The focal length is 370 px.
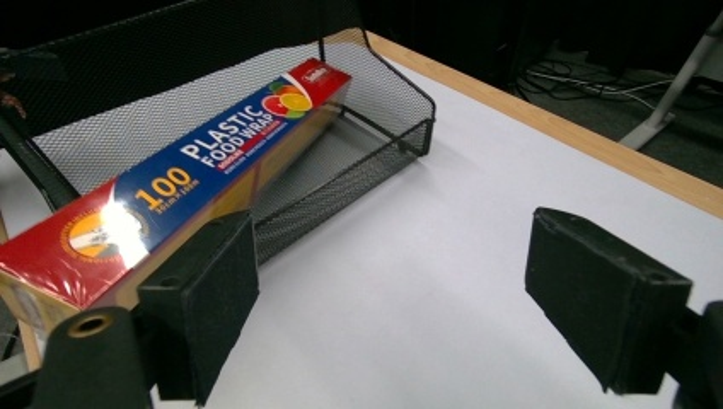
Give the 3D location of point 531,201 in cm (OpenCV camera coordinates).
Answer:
(16.7, -0.2, 36.3)

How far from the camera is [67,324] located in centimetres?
5.9

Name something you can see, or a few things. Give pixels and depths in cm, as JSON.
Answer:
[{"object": "box", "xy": [186, 174], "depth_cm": 23.1}, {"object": "basket", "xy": [381, 116], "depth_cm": 41.1}]

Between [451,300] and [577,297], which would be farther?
[451,300]

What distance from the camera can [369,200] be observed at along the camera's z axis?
1.211ft

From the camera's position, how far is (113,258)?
18.2cm

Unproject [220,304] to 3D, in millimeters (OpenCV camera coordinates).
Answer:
(-29, 20, 76)

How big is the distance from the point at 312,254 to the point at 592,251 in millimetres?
268

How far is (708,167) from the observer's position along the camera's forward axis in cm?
136.0

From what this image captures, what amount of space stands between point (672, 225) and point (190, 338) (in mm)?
419

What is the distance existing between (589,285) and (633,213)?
1.132 ft

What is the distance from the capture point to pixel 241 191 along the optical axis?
0.259m

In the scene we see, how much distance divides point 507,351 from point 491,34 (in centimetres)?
157.2

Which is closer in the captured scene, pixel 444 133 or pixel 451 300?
pixel 451 300

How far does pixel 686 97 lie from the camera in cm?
166.1

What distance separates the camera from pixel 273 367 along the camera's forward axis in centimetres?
26.1

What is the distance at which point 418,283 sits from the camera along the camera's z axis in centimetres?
30.5

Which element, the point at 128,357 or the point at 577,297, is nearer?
the point at 128,357
